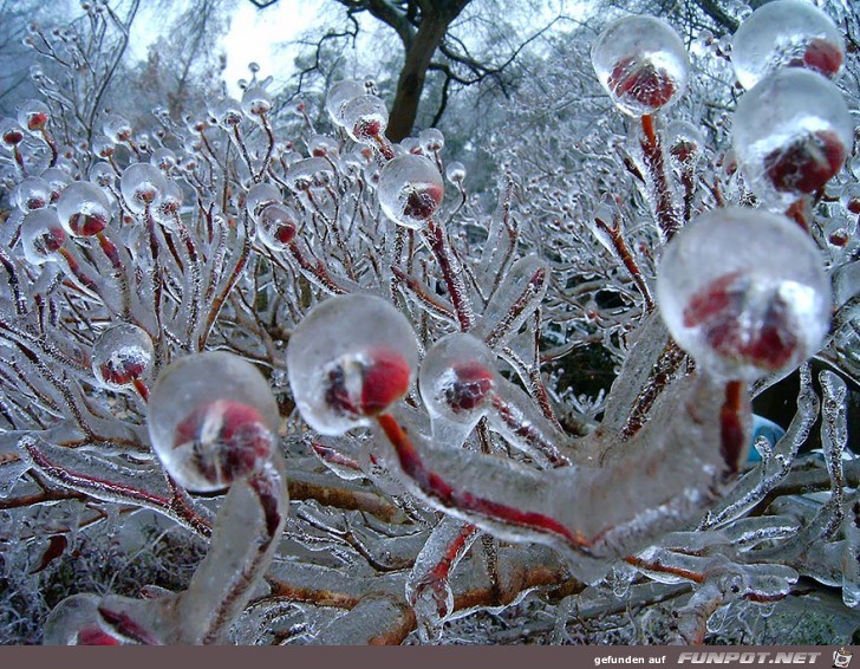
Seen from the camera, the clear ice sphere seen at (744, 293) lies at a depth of 6.8 centimeters.
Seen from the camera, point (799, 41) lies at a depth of 9.6 centimeters.
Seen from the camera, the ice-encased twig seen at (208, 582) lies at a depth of 9.1 centimeters.
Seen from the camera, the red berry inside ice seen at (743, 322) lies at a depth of 6.8 centimeters.
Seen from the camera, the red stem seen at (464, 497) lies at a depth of 8.6 centimeters.
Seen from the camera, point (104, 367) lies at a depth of 13.4 centimeters.
